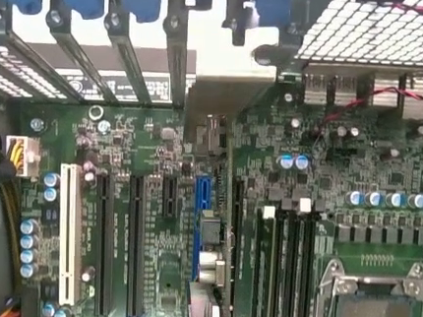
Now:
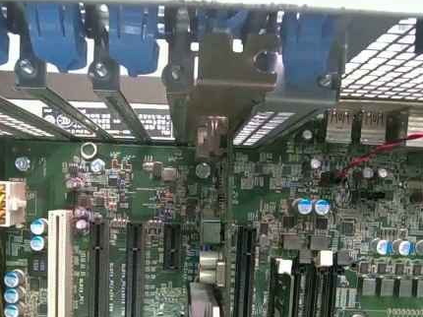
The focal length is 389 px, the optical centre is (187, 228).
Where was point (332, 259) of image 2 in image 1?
[311, 206]
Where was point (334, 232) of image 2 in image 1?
[313, 186]
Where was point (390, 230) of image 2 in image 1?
[362, 185]
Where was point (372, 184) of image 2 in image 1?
[346, 143]
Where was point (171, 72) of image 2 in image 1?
[170, 21]
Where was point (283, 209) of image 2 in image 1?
[268, 165]
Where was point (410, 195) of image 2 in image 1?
[380, 153]
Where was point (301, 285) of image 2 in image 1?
[284, 233]
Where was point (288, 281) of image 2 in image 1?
[271, 223]
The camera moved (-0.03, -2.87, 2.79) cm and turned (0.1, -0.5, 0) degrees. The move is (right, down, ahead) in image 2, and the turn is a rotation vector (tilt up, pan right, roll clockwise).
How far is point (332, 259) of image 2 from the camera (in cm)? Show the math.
Match in image 1: (311, 206)
Lens distortion: small
Without the rotation = (311, 206) rotated by (-0.1, 0.5, 0) degrees = (315, 207)
Disparity in y = 207 − 259 = -52 px
Pixels from centre = 207 − 228 = -21 px
Depth = (focal length × move down − pixels from centre × move ahead) / disparity = (389 × (-2.87) − (-21) × 2.79) / (-52) = (-1116.43 − (-58.59)) / (-52) = -1057.84 / (-52) = 20.3 cm
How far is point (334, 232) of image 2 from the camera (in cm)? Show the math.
Match in image 1: (313, 186)
Lens distortion: small
Without the rotation = (313, 186) rotated by (-0.1, 0.5, 0) degrees = (317, 187)
Disparity in y = 187 − 232 = -45 px
Pixels from centre = 187 − 228 = -41 px
Depth = (focal length × move down − pixels from centre × move ahead) / disparity = (389 × (-2.87) − (-41) × 2.79) / (-45) = (-1116.43 − (-114.39)) / (-45) = -1002.04 / (-45) = 22.3 cm
